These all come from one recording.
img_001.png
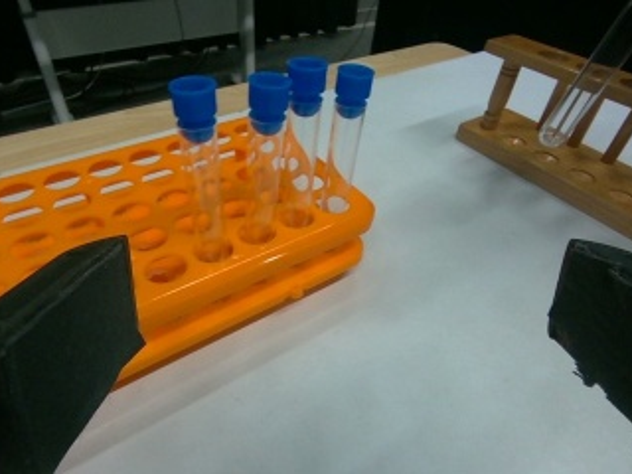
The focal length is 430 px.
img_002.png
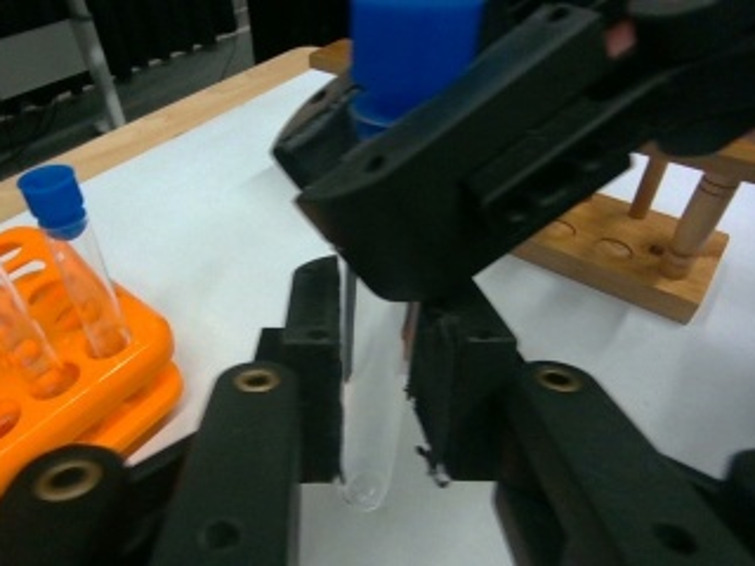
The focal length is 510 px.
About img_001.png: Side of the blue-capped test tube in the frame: left.
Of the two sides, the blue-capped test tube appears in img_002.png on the left.
